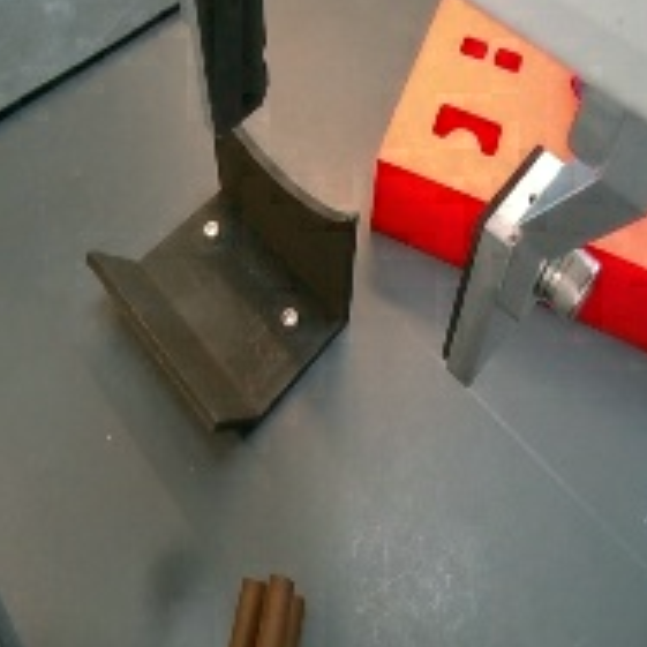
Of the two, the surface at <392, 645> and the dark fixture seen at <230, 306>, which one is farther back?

the dark fixture seen at <230, 306>

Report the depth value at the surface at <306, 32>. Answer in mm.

475 millimeters

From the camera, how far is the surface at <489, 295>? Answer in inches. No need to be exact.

4 inches

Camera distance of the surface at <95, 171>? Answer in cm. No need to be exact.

40 centimeters

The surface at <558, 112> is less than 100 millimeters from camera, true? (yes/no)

no

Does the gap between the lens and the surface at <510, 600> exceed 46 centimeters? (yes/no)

no

